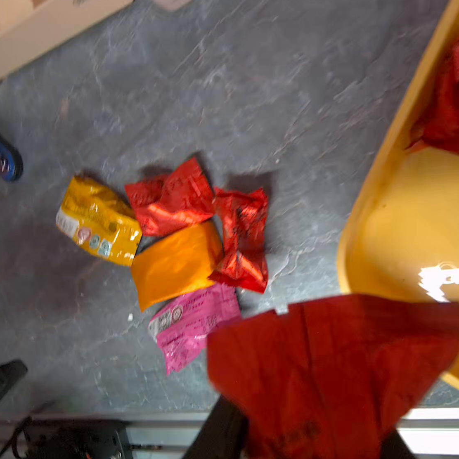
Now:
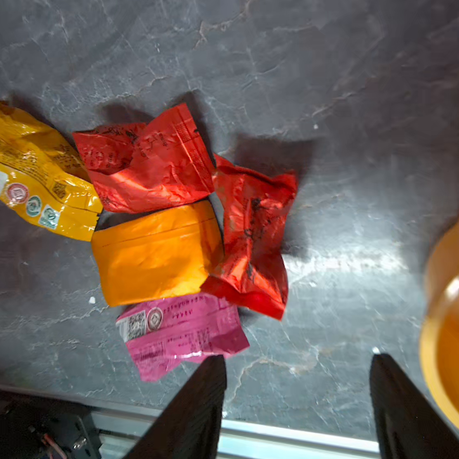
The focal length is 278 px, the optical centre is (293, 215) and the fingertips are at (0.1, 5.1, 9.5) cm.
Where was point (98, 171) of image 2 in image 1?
[139, 206]
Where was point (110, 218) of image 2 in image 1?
[145, 243]
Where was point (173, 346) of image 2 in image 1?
[190, 329]
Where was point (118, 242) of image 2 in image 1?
[152, 257]
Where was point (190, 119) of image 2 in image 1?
[197, 166]
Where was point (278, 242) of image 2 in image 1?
[261, 242]
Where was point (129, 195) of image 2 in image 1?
[159, 220]
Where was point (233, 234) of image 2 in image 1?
[229, 240]
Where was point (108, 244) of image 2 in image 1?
[145, 262]
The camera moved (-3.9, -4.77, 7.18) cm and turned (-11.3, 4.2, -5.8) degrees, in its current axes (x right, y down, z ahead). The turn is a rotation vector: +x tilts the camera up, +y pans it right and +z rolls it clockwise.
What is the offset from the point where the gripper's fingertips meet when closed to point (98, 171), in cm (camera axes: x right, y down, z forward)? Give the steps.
Match in image 1: (139, 206)
Lens distortion: small
Without the rotation = (139, 206) rotated by (11.3, -4.2, 5.8) degrees = (110, 130)
Parallax in y = 130 - 171 = -41 px
Pixels from centre = 130 - 215 = -85 px
Depth = (focal length * move down - pixels from centre * move ahead) / parallax = (278 * (-4.77) - (-85) * 7.18) / (-41) = (-1326.06 - (-610.3)) / (-41) = -715.76 / (-41) = 17.5 cm
Right of the camera ~ -12.3 cm
Down from the camera ~ -2.6 cm
From the fingertips = (right, down, depth) - fingertips = (-12.3, -2.6, 17.5) - (0.1, 5.1, 9.5) = (-12.4, -7.7, 8.0) cm
Between the fingers? no
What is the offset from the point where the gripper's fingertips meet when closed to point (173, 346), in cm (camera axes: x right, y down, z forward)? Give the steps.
Match in image 1: (190, 329)
Lens distortion: small
Without the rotation = (190, 329) rotated by (11.3, -4.2, 5.8) degrees = (164, 260)
Parallax in y = 260 - 346 = -86 px
Pixels from centre = 260 - 215 = 45 px
Depth = (focal length * move down - pixels from centre * move ahead) / parallax = (278 * (-4.77) - 45 * 7.18) / (-86) = (-1326.06 - 323.1) / (-86) = -1649.16 / (-86) = 19.2 cm
Right of the camera ~ -8.3 cm
Down from the camera ~ 8.4 cm
From the fingertips = (right, down, depth) - fingertips = (-8.3, 8.4, 19.2) - (0.1, 5.1, 9.5) = (-8.4, 3.3, 9.7) cm
Between the fingers? no
